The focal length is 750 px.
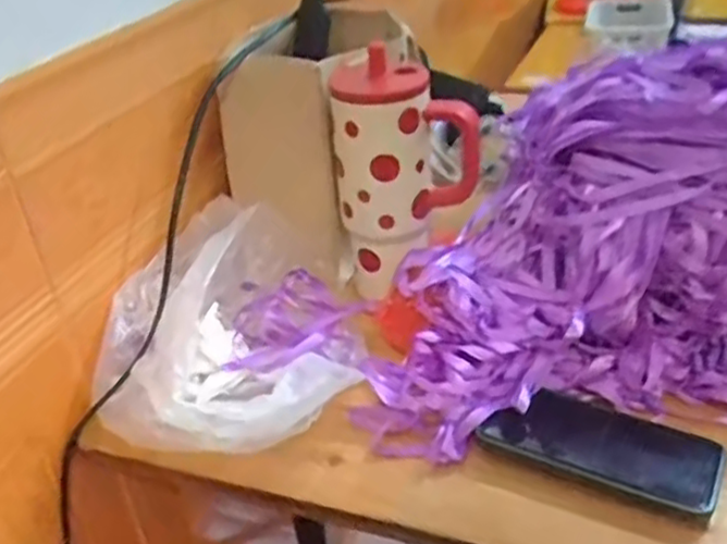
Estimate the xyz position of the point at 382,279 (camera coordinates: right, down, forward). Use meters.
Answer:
(0.018, 0.007, 0.732)

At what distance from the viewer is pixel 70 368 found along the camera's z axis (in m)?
0.605

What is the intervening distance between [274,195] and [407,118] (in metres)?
0.179

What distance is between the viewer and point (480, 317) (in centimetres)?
62.2

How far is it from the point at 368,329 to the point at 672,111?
320 mm

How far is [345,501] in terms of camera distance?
0.539m

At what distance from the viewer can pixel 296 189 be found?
743 mm

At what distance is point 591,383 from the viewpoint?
0.594m

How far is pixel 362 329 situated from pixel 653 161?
11.44 inches

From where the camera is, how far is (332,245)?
0.763 metres

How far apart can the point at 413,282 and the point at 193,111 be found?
0.263 m

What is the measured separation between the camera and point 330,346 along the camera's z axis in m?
0.650

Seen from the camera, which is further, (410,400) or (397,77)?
(397,77)

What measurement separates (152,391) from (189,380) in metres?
0.030

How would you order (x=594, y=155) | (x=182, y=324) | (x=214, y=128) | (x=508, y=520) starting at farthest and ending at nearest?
(x=214, y=128) > (x=594, y=155) > (x=182, y=324) > (x=508, y=520)

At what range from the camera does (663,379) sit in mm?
578

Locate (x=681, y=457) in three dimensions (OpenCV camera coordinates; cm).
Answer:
(22.6, 13.2, 53.5)

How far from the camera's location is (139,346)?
24.96 inches

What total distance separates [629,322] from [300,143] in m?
0.332

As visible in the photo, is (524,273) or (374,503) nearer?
(374,503)

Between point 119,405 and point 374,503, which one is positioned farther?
point 119,405

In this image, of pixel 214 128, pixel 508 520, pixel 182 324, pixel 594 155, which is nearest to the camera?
pixel 508 520

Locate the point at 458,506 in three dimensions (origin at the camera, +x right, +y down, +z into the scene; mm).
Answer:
(66, 163, 522)
